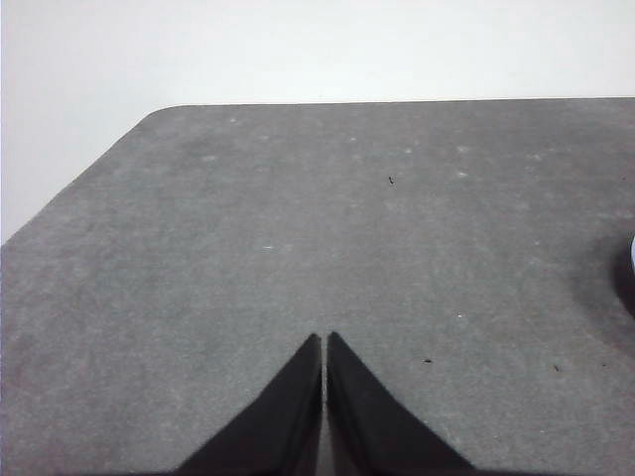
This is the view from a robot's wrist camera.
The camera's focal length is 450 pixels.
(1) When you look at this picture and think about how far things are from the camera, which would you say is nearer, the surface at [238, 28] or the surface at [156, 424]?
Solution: the surface at [156, 424]
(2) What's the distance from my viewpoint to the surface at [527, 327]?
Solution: 289mm
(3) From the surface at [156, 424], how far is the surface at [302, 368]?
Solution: 173mm
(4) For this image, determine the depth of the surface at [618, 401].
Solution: 242mm
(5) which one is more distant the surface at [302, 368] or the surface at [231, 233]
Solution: the surface at [231, 233]
